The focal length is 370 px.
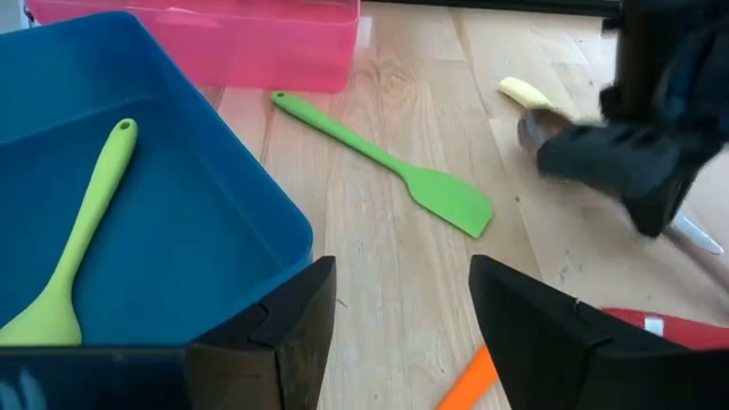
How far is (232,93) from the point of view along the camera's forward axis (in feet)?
1.057

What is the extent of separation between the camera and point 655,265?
0.249 meters

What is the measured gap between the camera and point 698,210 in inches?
11.17

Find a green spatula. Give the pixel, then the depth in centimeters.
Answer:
[387, 160], 28.3 centimeters

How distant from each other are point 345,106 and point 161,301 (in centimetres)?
20.7

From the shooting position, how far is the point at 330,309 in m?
0.095

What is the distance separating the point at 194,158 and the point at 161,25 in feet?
0.357

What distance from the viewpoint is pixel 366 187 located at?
0.271 meters

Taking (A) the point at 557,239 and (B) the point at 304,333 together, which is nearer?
(B) the point at 304,333

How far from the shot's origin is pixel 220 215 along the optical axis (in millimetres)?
244

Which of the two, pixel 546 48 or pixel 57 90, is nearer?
pixel 57 90

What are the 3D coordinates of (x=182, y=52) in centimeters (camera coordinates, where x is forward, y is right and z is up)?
(30.0, -15.0, 12.6)

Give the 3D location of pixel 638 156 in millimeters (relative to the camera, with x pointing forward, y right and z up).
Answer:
(161, 119, 22)

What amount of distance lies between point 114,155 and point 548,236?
0.306 m

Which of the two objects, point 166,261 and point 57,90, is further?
point 57,90

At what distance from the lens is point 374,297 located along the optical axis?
0.723 ft

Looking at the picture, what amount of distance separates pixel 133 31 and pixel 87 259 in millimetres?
168

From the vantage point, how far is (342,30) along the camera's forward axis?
0.934 feet
